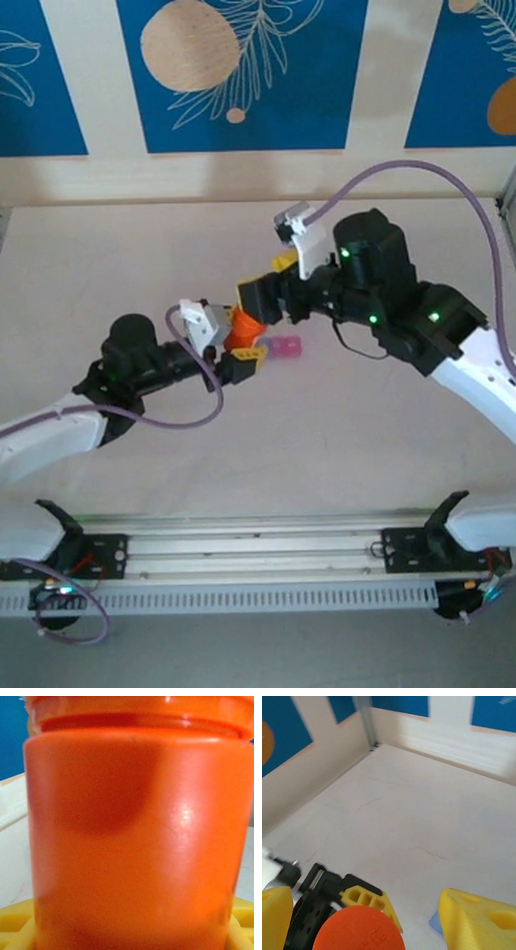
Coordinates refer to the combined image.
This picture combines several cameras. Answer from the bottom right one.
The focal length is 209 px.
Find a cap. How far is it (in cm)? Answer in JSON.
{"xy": [358, 932], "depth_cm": 11.3}
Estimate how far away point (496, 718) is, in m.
0.48
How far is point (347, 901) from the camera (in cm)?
18.4
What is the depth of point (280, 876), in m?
0.14
